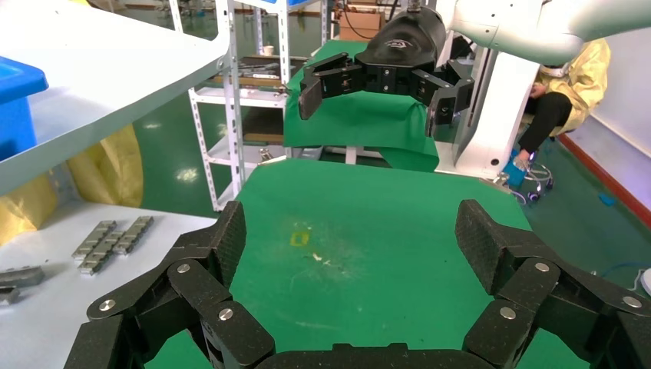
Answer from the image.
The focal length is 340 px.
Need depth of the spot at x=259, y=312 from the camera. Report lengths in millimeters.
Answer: Close to 478 mm.
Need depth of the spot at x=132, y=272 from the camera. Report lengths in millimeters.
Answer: Close to 639 mm.
